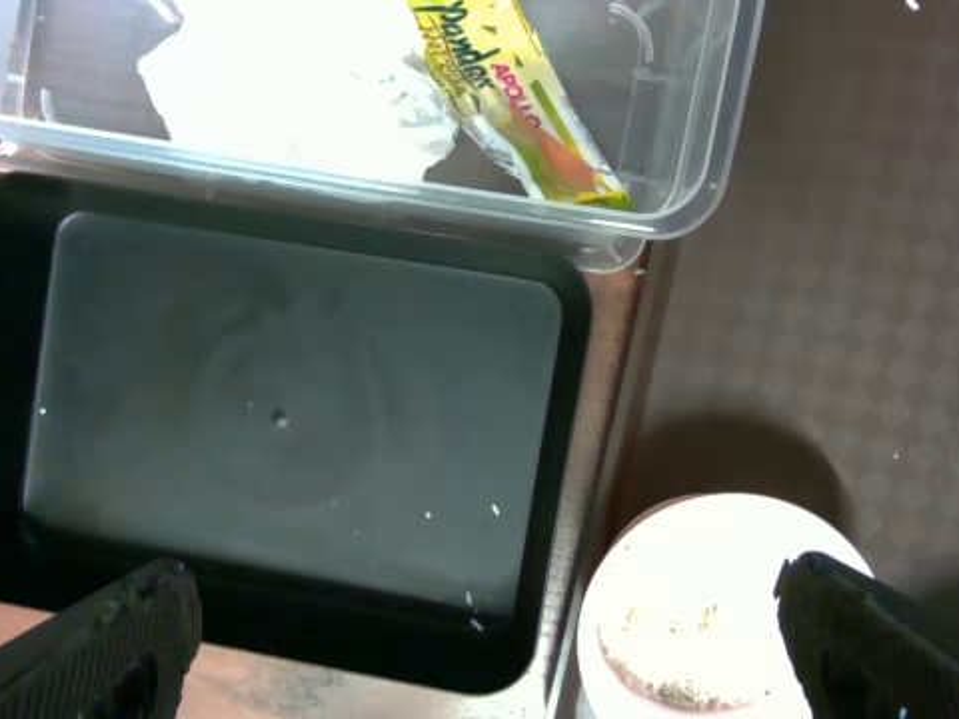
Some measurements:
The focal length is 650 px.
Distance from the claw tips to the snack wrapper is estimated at 24.0 centimetres.
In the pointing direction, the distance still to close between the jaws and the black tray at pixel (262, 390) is 20.1 centimetres.
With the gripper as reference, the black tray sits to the left.
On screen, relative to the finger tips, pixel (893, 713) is lower.
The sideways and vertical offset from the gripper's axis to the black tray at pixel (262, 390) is 10.4 centimetres to the left and 7.7 centimetres down.
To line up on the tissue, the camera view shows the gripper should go up.
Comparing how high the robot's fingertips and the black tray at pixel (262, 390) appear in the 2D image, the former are lower.
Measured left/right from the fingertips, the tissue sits 8.1 centimetres to the left.
